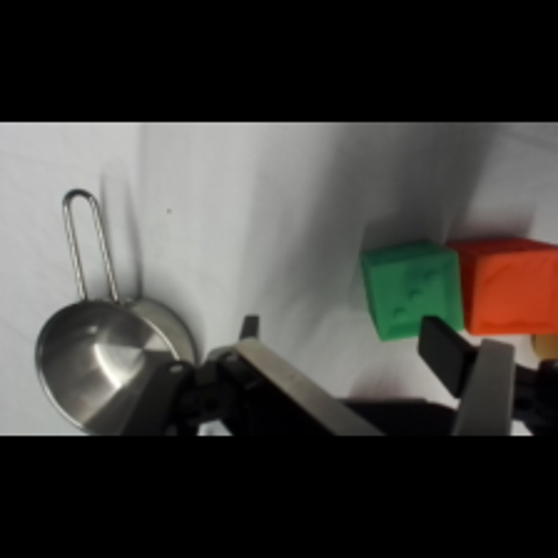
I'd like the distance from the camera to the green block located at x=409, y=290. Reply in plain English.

Looks like 190 mm.

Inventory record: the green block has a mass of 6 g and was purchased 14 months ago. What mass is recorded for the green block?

The recorded mass of the green block is 6 g.

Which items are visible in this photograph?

Metal cup, green block, orange-red block, partial tan object, gripper fingers.

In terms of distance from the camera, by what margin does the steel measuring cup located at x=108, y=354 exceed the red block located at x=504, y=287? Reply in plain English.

It's 115 mm farther away.

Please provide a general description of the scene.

A shiny metal cup with a long looped handle rests at the left on a pale surface, while a green block and an orange-red block sit side by side at the right. The dark and grey fingers of a gripper extend into the lower part of the view. Soft shadows fall across the surface, and black bands border the picture above and below.

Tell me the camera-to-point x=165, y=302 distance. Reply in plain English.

273 mm.

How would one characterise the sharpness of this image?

Somewhat soft and slightly blurry.

